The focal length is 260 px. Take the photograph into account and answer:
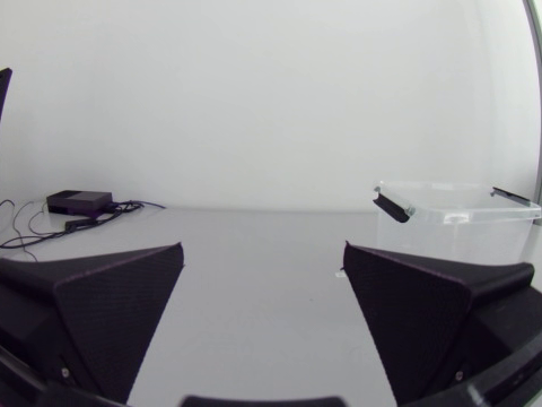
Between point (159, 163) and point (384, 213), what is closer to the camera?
point (384, 213)

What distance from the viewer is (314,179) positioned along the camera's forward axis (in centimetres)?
80.1

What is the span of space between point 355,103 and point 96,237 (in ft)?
2.760

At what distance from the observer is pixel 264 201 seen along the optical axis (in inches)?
32.25

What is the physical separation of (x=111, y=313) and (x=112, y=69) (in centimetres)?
94.4

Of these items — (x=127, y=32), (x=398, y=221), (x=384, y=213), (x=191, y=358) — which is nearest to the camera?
(x=191, y=358)

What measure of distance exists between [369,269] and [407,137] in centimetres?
83.9

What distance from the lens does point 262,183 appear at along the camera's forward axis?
0.802 metres

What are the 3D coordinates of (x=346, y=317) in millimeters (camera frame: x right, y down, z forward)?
(110, 167, 338)

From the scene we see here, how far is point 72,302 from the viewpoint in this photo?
42 mm

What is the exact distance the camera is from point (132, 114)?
2.391 feet

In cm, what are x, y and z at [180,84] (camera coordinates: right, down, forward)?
(-28.7, -37.3, 70.8)

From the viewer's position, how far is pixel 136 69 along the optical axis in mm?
685

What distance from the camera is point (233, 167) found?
0.787 meters

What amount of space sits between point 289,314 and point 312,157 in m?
0.539

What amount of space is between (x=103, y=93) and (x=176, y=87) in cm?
29.5

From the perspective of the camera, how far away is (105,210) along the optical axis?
69.8cm

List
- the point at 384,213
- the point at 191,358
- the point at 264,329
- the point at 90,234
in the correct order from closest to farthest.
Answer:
the point at 191,358 < the point at 264,329 < the point at 384,213 < the point at 90,234

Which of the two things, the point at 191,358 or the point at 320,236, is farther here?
the point at 320,236

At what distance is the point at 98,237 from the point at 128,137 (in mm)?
380

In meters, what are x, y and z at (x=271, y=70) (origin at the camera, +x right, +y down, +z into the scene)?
(0.004, -0.402, 0.703)

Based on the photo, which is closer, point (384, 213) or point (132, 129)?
point (384, 213)

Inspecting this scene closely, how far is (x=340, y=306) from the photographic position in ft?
1.190
